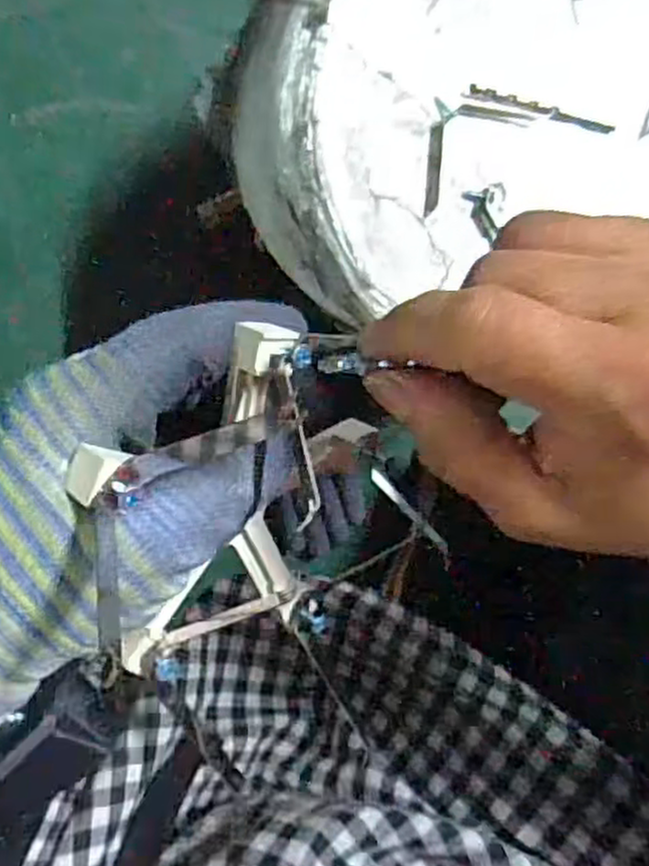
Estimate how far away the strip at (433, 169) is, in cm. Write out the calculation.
Endpoints: (437, 122), (430, 214)
Real size ≈ 4.7 cm
Size in pixels = √((437 − 430)² + (214 − 122)²) = 92 px
Focal length ≈ 740 px
Depth = focal length × real size / size in pixels = 740 × 4.7 / 92 = 37.8 cm
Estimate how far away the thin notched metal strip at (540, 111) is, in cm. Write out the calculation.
Endpoints: (465, 95), (611, 133)
Real size ≈ 7.7 cm
Size in pixels = √((611 − 465)² + (133 − 95)²) = 151 px
Depth = focal length × real size / size in pixels = 740 × 7.7 / 151 = 37.7 cm
